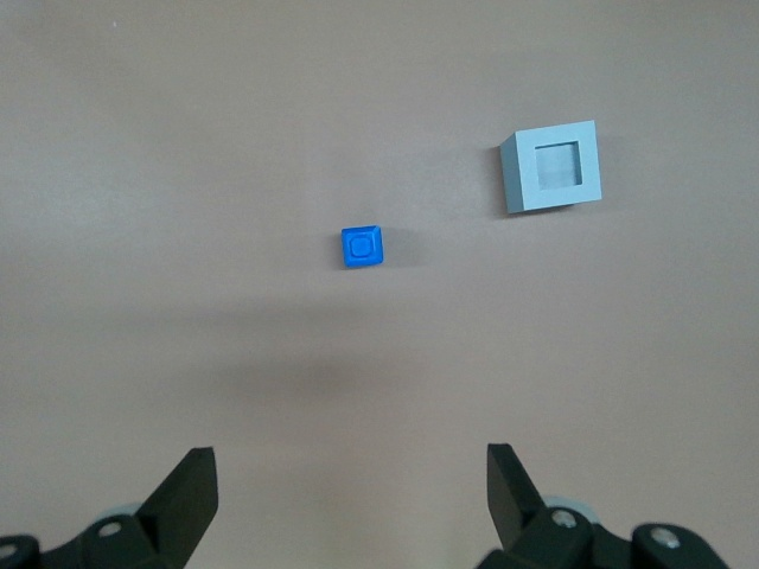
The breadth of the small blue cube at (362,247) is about 47 mm.
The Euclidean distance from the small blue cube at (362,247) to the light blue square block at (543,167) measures 231 mm.
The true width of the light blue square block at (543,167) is 108 mm.
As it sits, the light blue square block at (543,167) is 81 mm tall.
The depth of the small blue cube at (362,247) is 543 mm.
